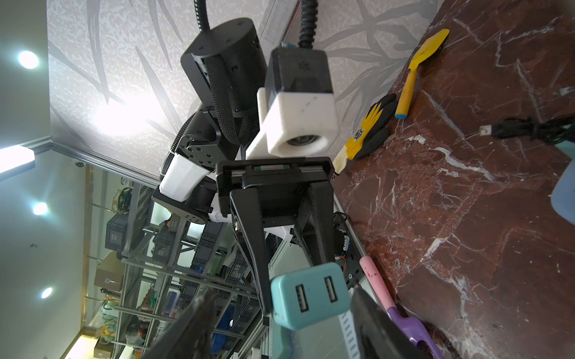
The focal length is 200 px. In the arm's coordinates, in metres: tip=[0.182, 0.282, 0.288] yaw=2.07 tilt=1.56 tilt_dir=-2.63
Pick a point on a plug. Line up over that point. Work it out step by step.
Plug: pixel (308, 295)
Going straight down, the gripper lands: below the image
Gap right in the image: about -0.005 m
Gap up in the image: about 0.010 m
Image right, in the arm's axes = (cos(yaw), sin(yaw)) = (cos(2.07), sin(2.07)) = (-0.479, 0.878)
Image up, in the arm's axes = (-sin(yaw), cos(yaw)) = (-0.878, -0.479)
Move = gap right * image right + gap up * image up = -0.005 * (-0.479, 0.878) + 0.010 * (-0.878, -0.479) = (-0.006, -0.009) m
Goal = tip + move = (0.182, 0.282) + (-0.006, -0.009) = (0.176, 0.273) m
Distance to move = sqrt((-0.006)^2 + (-0.009)^2) = 0.011 m
Already lined up (within 0.02 m)? 0.011 < 0.02, so yes
